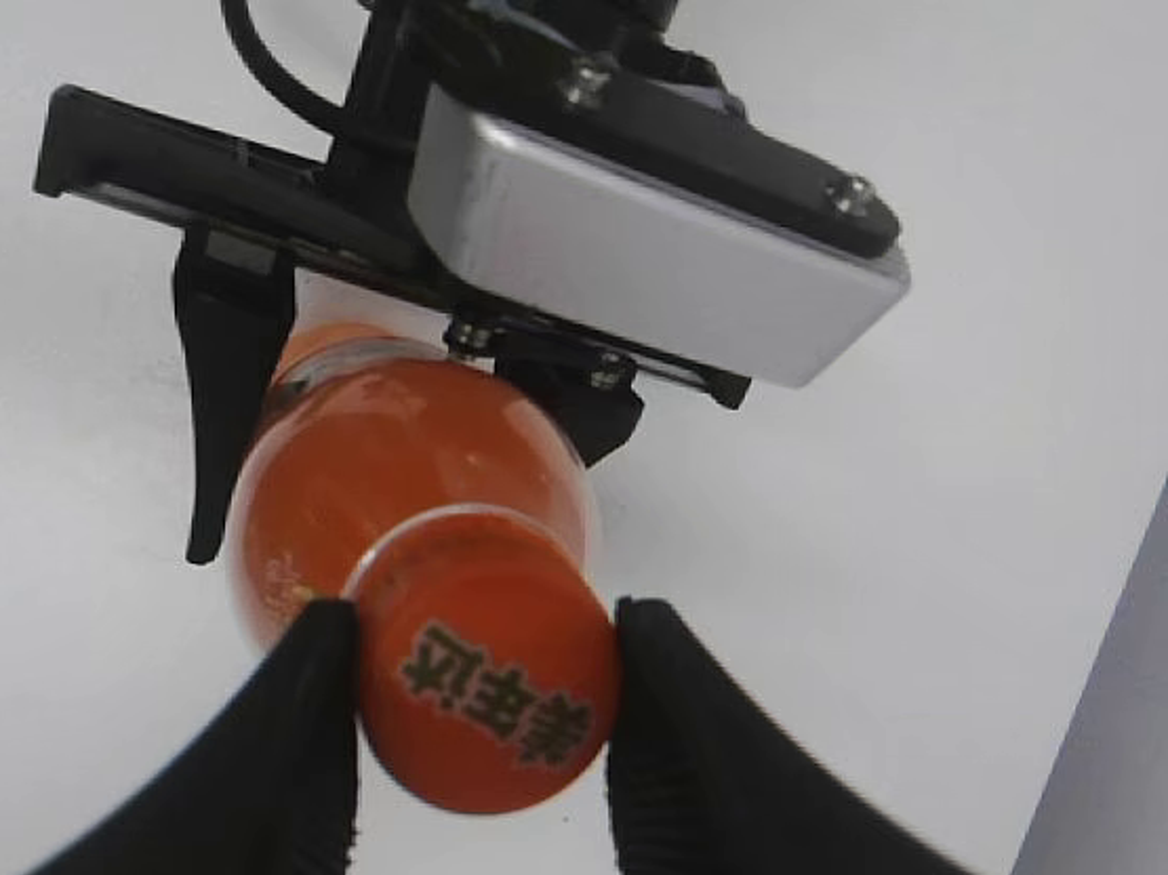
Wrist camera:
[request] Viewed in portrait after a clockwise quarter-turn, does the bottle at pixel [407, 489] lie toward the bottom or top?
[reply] Top
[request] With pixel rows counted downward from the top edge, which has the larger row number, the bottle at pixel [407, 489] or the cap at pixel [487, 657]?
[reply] The cap
